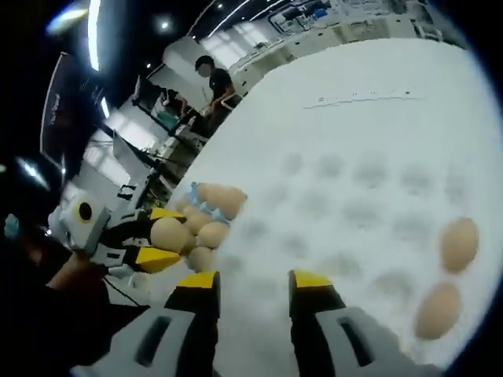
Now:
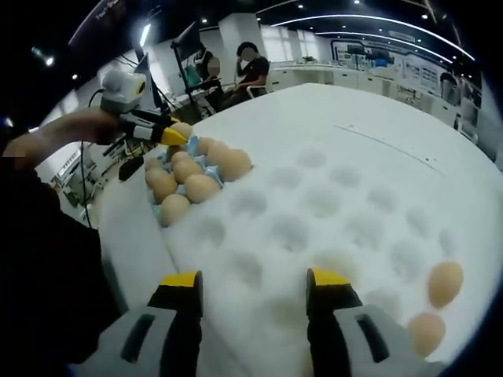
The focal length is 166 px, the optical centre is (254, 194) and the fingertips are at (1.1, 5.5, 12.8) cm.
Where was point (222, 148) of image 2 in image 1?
[217, 189]
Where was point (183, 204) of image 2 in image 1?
[206, 254]
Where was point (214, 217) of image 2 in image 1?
[232, 254]
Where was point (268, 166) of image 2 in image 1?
[258, 190]
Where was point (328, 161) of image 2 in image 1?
[308, 158]
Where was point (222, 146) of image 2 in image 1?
[216, 188]
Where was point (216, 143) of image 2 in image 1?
[211, 187]
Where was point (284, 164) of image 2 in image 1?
[271, 181]
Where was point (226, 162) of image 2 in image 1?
[224, 202]
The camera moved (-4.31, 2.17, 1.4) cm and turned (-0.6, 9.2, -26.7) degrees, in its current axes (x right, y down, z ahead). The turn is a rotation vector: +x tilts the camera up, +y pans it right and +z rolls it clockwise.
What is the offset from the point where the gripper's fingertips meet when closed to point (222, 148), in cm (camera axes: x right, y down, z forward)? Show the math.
In image 1: (217, 189)
Lens distortion: small
Corrected for the turn = (217, 189) rotated by (0.6, -9.2, 26.7) degrees = (196, 164)
Disparity in x = 196 - 222 = -26 px
Pixels from centre = 196 - 254 = -58 px
Depth = (focal length * move right - pixels from centre * move ahead) / disparity = (166 * (-4.31) - (-58) * 1.4) / (-26) = (-715.46 - (-81.2)) / (-26) = -634.26 / (-26) = 24.4 cm
Right of the camera ~ -4.9 cm
Down from the camera ~ -7.1 cm
From the fingertips = (right, down, depth) - fingertips = (-4.9, -7.1, 24.4) - (1.1, 5.5, 12.8) = (-6.0, -12.6, 11.6) cm
Between the fingers? no
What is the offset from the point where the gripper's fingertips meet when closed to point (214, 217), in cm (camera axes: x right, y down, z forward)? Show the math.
In image 1: (232, 254)
Lens distortion: small
Corrected for the turn = (232, 254) rotated by (0.6, -9.2, 26.7) degrees = (179, 232)
Disparity in x = 179 - 214 = -35 px
Pixels from centre = 179 - 254 = -75 px
Depth = (focal length * move right - pixels from centre * move ahead) / disparity = (166 * (-4.31) - (-75) * 1.4) / (-35) = (-715.46 - (-105)) / (-35) = -610.46 / (-35) = 17.4 cm
Right of the camera = (x - centre x) * depth / focal length = (214 - 254) * 17.4 / 166 = -4.2 cm
Down from the camera = (y - centre y) * depth / focal length = (217 - 194) * 17.4 / 166 = 2.4 cm
From the fingertips = (right, down, depth) - fingertips = (-4.2, 2.4, 17.4) - (1.1, 5.5, 12.8) = (-5.3, -3.1, 4.6) cm
Between the fingers? no
